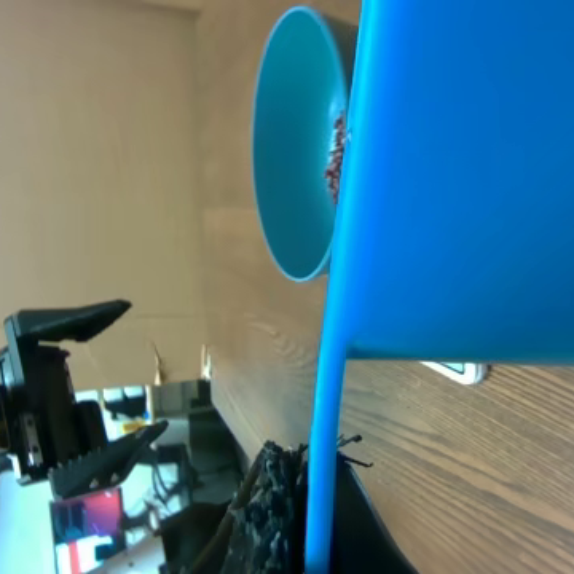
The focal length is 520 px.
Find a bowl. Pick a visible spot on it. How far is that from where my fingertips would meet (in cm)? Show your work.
Where the fingertips would meet: pixel (315, 474), depth ≈ 9.5 cm
Bowl: pixel (305, 74), depth ≈ 37.0 cm
Forward = object depth - fingertip depth = 37.0 - 9.5 = 27.5 cm
Right of the fingertips ≈ -0.8 cm
Down from the fingertips ≈ -18.6 cm
Total distance = √(forward² + right² + down²) = √(27.5² + (-0.8)² + (-18.6)²) = 33.2 cm
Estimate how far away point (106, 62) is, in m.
0.94
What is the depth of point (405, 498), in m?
0.42
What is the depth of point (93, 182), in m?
0.98
